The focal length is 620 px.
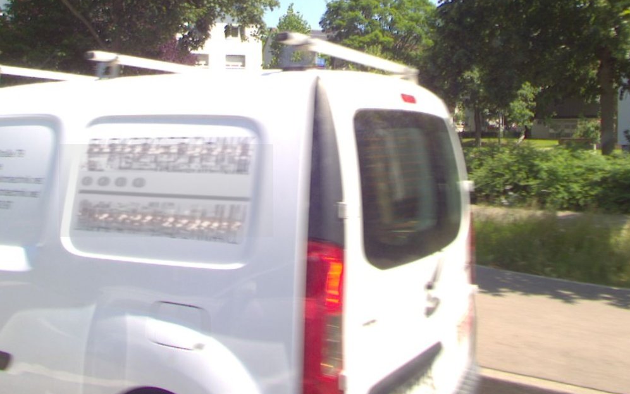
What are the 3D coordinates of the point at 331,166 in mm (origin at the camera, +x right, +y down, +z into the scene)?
(48, -92, 1935)

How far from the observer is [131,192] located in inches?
87.7

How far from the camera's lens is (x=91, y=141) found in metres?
2.42

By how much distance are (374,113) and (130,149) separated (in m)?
0.92

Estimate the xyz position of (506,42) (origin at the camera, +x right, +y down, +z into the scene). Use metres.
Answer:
(4.26, -3.35, 14.05)

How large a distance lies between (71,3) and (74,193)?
50.8 ft

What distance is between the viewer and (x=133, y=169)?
227cm

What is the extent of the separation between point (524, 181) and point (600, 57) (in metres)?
5.48

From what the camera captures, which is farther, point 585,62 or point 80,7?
point 80,7

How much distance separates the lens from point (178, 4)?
16.4 metres

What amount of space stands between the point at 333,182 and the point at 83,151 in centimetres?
112

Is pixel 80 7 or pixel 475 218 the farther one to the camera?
pixel 80 7

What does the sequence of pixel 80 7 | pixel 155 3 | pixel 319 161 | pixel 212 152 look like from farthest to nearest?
pixel 80 7, pixel 155 3, pixel 212 152, pixel 319 161

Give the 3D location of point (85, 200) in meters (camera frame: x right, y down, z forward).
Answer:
(-0.88, 0.01, 2.32)

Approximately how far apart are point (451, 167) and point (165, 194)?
3.95 feet

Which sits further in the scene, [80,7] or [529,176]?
[80,7]

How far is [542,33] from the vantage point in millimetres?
14362

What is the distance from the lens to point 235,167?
81.2 inches

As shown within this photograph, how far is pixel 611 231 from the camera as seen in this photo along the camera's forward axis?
261 inches

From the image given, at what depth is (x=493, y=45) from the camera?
1496 centimetres

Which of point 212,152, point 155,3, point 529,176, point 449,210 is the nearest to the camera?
point 212,152

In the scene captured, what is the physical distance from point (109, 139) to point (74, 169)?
18 cm

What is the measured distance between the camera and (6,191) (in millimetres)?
2570
